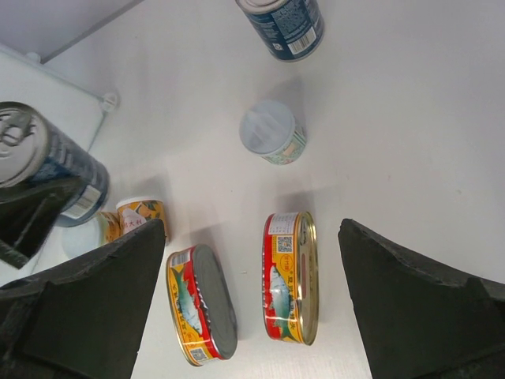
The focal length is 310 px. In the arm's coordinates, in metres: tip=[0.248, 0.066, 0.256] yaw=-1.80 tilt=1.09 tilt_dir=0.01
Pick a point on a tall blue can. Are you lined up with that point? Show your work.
Tall blue can: at (289, 25)
Where the gripper would land if lowered straight down: (335, 230)
Error right in the picture ≈ -0.032 m
Error up in the picture ≈ 0.237 m
Picture right, in the arm's axes = (cos(yaw), sin(yaw)) = (cos(-1.80), sin(-1.80)) = (-0.227, -0.974)
Picture up, in the arm's axes = (-sin(yaw), cos(yaw)) = (0.974, -0.227)
Move = error right · picture right + error up · picture up = -0.032 · (-0.227, -0.974) + 0.237 · (0.974, -0.227) = (0.238, -0.023) m
Goal = tip + move = (0.248, 0.066) + (0.238, -0.023) = (0.486, 0.043) m
Length of the move = √(0.238² + (-0.023)²) = 0.239 m
Lined up (within 0.02 m)? 0.239 ≥ 0.02, so no
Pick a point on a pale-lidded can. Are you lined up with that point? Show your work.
Pale-lidded can: at (37, 153)
Where the gripper would land if lowered straight down: (335, 230)
Error right in the picture ≈ -0.189 m
Error up in the picture ≈ 0.057 m
Picture right, in the arm's axes = (cos(yaw), sin(yaw)) = (cos(-1.80), sin(-1.80)) = (-0.227, -0.974)
Picture up, in the arm's axes = (-sin(yaw), cos(yaw)) = (0.974, -0.227)
Move = error right · picture right + error up · picture up = -0.189 · (-0.227, -0.974) + 0.057 · (0.974, -0.227) = (0.098, 0.171) m
Goal = tip + move = (0.248, 0.066) + (0.098, 0.171) = (0.346, 0.237) m
Length of the move = √(0.098² + 0.171²) = 0.197 m
Lined up (within 0.02 m)? 0.197 ≥ 0.02, so no
